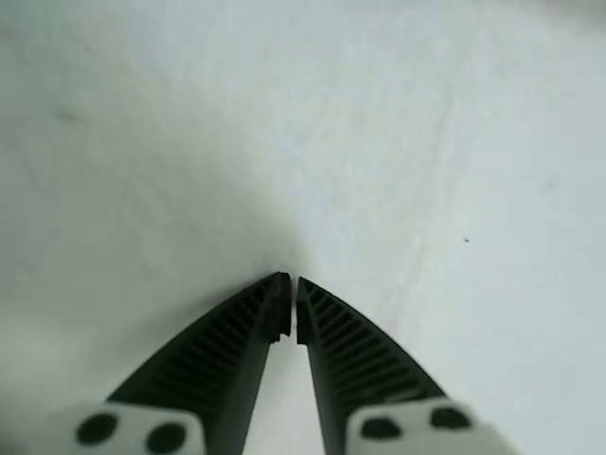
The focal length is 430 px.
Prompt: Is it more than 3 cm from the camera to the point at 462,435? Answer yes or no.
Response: yes

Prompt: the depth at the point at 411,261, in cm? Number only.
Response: 12.6

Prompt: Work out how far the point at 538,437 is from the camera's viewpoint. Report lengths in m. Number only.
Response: 0.145

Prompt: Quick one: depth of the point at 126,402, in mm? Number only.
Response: 80

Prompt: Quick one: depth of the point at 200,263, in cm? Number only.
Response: 11.7

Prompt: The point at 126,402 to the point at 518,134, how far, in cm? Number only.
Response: 12.0

